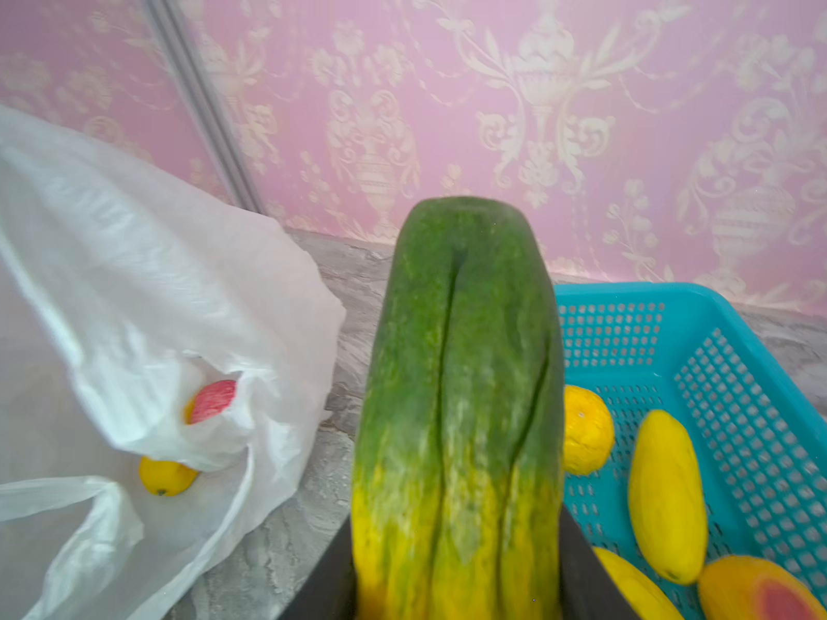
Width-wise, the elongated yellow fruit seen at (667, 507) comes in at 6.0 centimeters.
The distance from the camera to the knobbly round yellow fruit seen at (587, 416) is 32.8 centimeters.
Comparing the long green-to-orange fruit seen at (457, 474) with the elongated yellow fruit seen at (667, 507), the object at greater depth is the elongated yellow fruit.
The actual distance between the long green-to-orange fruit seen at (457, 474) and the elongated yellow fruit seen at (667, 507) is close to 30.6 centimeters.
